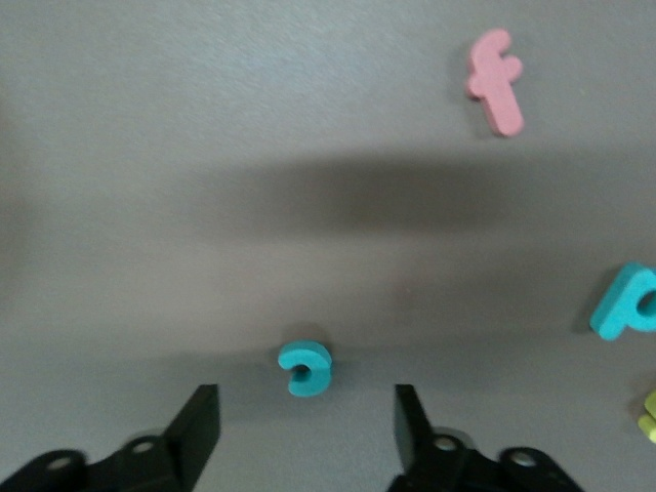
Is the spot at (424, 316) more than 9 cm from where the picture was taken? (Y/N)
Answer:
Y
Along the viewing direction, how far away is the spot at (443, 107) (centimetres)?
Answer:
13.8 cm
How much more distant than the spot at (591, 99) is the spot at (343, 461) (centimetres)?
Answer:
5.9 cm
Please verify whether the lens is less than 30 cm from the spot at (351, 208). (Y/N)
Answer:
Y
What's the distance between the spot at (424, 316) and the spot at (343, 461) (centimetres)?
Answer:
8.7 cm
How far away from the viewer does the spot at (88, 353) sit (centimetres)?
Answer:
18.2 cm
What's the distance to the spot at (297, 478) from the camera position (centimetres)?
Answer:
19.9 cm
